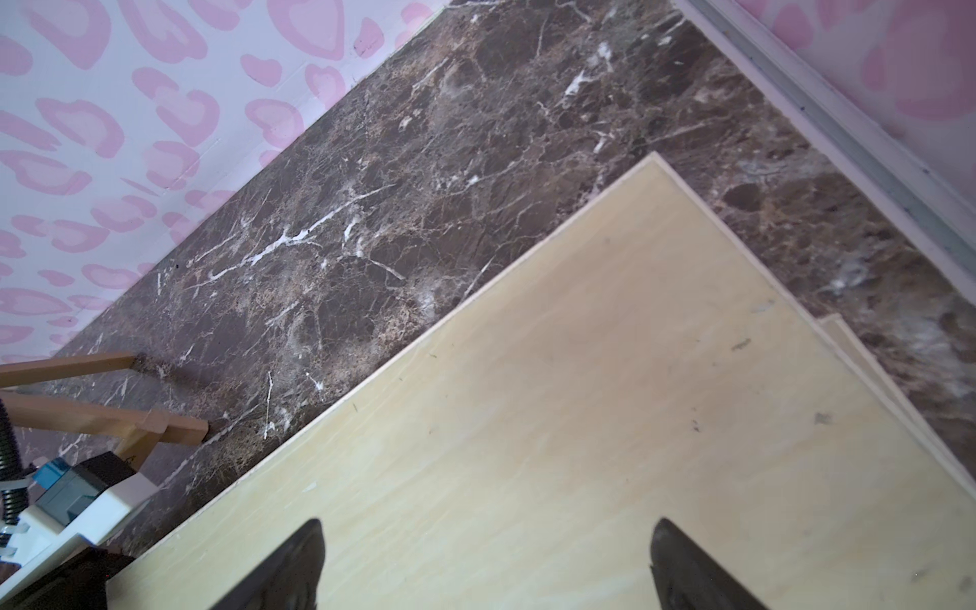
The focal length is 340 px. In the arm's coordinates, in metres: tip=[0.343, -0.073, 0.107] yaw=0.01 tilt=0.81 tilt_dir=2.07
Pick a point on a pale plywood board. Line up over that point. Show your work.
Pale plywood board: pixel (618, 392)
Spot straight below the gripper: (569, 450)
Gap right in the picture ≈ 0.026 m
Gap up in the picture ≈ 0.028 m
Picture right, in the arm's axes = (cos(yaw), sin(yaw)) = (cos(0.01), sin(0.01)) = (1.000, 0.010)
Picture up, in the arm's axes = (-sin(yaw), cos(yaw)) = (-0.010, 1.000)
Move = gap right · picture right + gap up · picture up = 0.026 · (1.000, 0.010) + 0.028 · (-0.010, 1.000) = (0.026, 0.028) m
New position = tip + move = (0.343, -0.073) + (0.026, 0.028) = (0.369, -0.045) m
Distance to move = √(0.026² + 0.028²) = 0.038 m
Lined up already (within 0.02 m)? 0.038 ≥ 0.02, so no
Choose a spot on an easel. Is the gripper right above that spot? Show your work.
Easel: pixel (144, 428)
Spot straight below the gripper: (569, 450)
Gap right in the picture ≈ -0.335 m
Gap up in the picture ≈ -0.003 m
Picture right, in the arm's axes = (cos(yaw), sin(yaw)) = (cos(0.01), sin(0.01)) = (1.000, 0.010)
Picture up, in the arm's axes = (-sin(yaw), cos(yaw)) = (-0.010, 1.000)
Move = gap right · picture right + gap up · picture up = -0.335 · (1.000, 0.010) + (-0.003) · (-0.010, 1.000) = (-0.335, -0.006) m
New position = tip + move = (0.343, -0.073) + (-0.335, -0.006) = (0.008, -0.079) m
Distance to move = √((-0.335)² + (-0.006)²) = 0.335 m
Lined up (within 0.02 m)? 0.335 ≥ 0.02, so no
